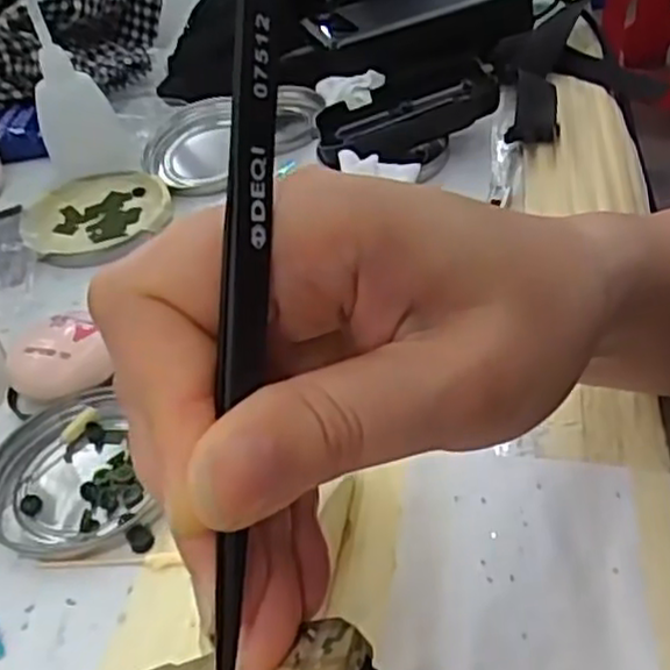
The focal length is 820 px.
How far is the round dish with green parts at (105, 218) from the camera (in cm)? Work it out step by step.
Edge pixels: (21, 238), (171, 197)
True span ~ 8.8 cm
Apparent span = sqrt((171 - 21)**2 + (238 - 197)**2) = 156 px
Depth = focal length * true span / apparent span = 820 * 8.8 / 156 = 46.3 cm
